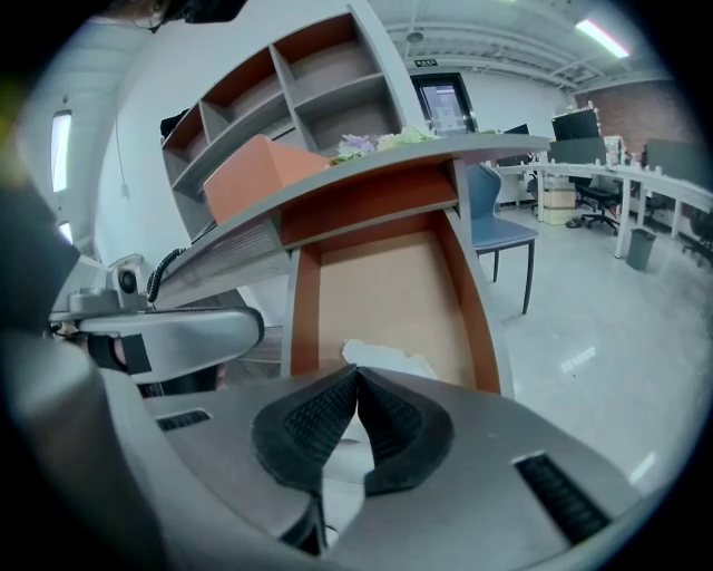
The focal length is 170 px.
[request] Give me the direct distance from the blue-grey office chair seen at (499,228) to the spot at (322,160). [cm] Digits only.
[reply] 84.7
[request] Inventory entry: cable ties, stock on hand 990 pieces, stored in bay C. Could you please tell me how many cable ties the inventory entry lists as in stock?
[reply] The entry lists 990 pieces in stock.
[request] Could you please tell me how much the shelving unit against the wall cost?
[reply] I can't tell from the photo.
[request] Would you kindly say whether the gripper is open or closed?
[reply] It looks closed, with its tips together.
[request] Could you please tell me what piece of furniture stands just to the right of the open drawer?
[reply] A blue chair
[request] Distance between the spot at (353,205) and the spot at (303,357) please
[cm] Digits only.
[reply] 17.5
